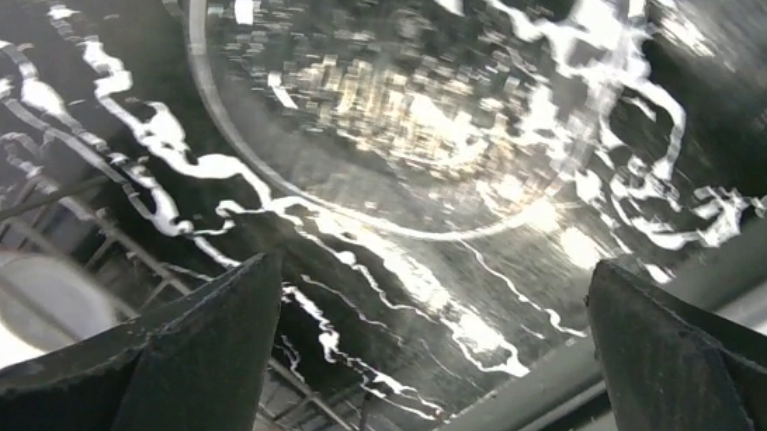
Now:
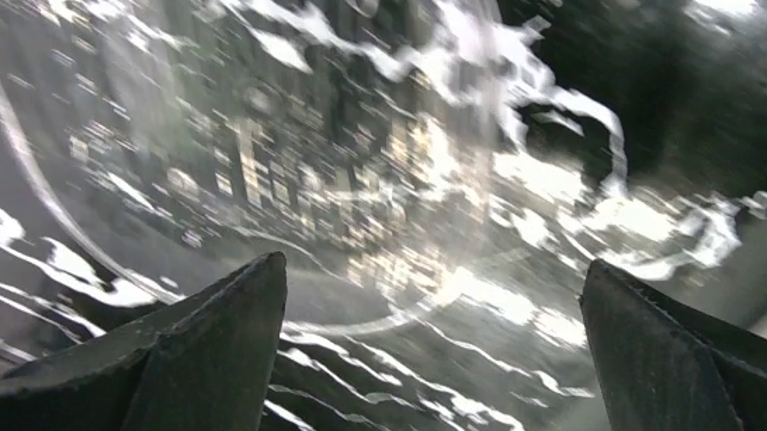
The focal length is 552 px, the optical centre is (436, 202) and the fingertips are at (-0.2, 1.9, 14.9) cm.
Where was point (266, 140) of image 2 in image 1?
[398, 62]
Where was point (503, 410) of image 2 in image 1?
[506, 337]
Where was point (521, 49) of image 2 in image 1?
[631, 44]
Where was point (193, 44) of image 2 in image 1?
out of view
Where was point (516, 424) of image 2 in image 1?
[513, 351]
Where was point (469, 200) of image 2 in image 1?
[549, 153]
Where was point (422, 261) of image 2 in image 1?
[488, 194]
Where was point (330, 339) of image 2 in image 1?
[381, 244]
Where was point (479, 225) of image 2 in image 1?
[548, 175]
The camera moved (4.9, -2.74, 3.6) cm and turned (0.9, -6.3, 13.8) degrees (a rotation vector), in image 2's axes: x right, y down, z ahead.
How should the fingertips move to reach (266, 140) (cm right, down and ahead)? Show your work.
Match in image 1: (398, 62)
Lens distortion: small
Corrected for the turn = (398, 62) rotated by (-0.9, 6.3, -13.8) degrees = (427, 77)
Shift in x = 427 - 266 = 161 px
Pixels from centre = 427 - 436 = -9 px
Depth = (focal length * move right - pixels from centre * move ahead) / shift = (552 * 4.9 - (-9) * 3.6) / 161 = (2704.8 - (-32.4)) / 161 = 2737.2 / 161 = 17.0 cm
Right of the camera = (x - centre x) * depth / focal length = (266 - 436) * 17.0 / 552 = -5.2 cm
Down from the camera = (y - centre y) * depth / focal length = (140 - 202) * 17.0 / 552 = -1.9 cm
Offset = (right, down, depth) - fingertips = (-5.2, -1.9, 17.0) - (-0.2, 1.9, 14.9) = (-5.0, -3.8, 2.1) cm
If I closed now, would that point be between the fingertips? no
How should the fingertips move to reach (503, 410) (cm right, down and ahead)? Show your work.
Match in image 1: (506, 337)
Lens distortion: small
Corrected for the turn = (506, 337) rotated by (-0.9, 6.3, -13.8) degrees = (601, 321)
Shift in x = 601 - 503 = 98 px
Pixels from centre = 601 - 436 = 165 px
Depth = (focal length * move right - pixels from centre * move ahead) / shift = (552 * 4.9 - 165 * 3.6) / 98 = (2704.8 - 594) / 98 = 2110.8 / 98 = 21.5 cm
Right of the camera = (x - centre x) * depth / focal length = (503 - 436) * 21.5 / 552 = 2.6 cm
Down from the camera = (y - centre y) * depth / focal length = (410 - 202) * 21.5 / 552 = 8.1 cm
Offset = (right, down, depth) - fingertips = (2.6, 8.1, 21.5) - (-0.2, 1.9, 14.9) = (2.8, 6.2, 6.6) cm
If I closed now, would that point be between the fingertips? no
